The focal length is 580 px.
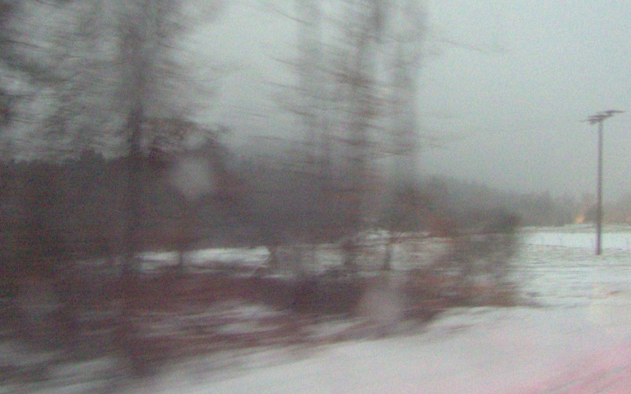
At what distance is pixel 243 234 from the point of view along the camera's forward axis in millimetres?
14283

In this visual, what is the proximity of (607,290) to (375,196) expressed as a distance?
11.7m

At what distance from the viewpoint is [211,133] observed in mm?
44126

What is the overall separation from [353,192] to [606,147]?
49.7 meters

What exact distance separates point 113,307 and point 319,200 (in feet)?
14.7

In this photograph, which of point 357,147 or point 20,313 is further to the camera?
point 357,147

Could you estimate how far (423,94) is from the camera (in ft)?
36.8

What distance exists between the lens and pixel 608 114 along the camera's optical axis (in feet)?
181

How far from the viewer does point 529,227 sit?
51.9 feet

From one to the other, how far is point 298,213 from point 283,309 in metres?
2.32

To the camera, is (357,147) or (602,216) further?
(602,216)

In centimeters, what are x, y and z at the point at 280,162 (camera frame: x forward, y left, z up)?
(1231, 76, 71)

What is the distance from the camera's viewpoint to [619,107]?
54027mm

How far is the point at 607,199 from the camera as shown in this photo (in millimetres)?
55256

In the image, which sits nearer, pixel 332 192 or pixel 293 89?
pixel 332 192

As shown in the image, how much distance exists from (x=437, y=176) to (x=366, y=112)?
3409 mm

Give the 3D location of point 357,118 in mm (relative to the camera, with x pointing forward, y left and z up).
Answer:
(12679, -870, 1609)

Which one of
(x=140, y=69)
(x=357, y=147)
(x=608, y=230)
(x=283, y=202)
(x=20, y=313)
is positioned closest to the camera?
(x=140, y=69)

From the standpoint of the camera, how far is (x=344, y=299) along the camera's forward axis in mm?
11973

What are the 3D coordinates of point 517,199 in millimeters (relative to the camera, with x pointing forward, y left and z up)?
(15777, -5090, -74)

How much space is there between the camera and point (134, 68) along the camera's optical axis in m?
4.84

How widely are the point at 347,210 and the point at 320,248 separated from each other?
97 centimetres

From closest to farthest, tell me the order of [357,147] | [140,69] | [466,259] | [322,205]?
[140,69] → [322,205] → [357,147] → [466,259]
